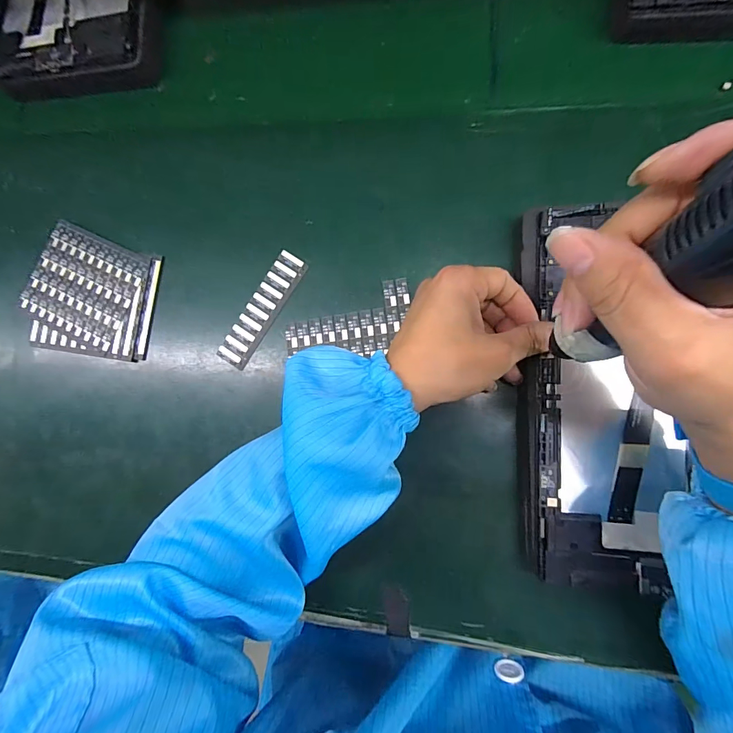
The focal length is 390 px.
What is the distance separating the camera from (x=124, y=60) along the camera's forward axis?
0.344 meters

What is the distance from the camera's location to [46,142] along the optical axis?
36.6 cm

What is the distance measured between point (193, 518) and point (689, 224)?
263mm

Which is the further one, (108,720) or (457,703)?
(457,703)

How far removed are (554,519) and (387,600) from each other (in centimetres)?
13.3

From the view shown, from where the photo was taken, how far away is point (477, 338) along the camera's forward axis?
0.222 m

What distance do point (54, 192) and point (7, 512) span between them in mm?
289

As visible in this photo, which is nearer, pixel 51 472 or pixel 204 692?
pixel 204 692

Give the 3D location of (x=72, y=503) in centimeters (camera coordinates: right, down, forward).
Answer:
(-24.3, 11.3, 32.0)

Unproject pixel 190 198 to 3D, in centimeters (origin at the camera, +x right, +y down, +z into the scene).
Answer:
(-15.0, -14.3, 32.8)

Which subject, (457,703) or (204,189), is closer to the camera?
(457,703)

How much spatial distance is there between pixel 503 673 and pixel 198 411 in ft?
0.987

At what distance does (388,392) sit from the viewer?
8.46 inches

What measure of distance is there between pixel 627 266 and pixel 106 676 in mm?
287

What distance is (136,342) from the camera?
0.326m

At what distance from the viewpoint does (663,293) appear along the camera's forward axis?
0.122 metres

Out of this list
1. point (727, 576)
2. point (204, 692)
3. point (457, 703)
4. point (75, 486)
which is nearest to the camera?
point (727, 576)

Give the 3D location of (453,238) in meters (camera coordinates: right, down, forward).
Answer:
(0.067, -0.098, 0.295)

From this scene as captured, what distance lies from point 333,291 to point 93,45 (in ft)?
1.034

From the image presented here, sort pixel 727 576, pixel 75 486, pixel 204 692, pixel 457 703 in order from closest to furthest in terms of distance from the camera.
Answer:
pixel 727 576
pixel 204 692
pixel 457 703
pixel 75 486

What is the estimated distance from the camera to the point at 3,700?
0.195 metres

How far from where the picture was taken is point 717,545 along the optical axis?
16.2cm

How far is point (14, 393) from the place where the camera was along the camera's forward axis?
0.344m
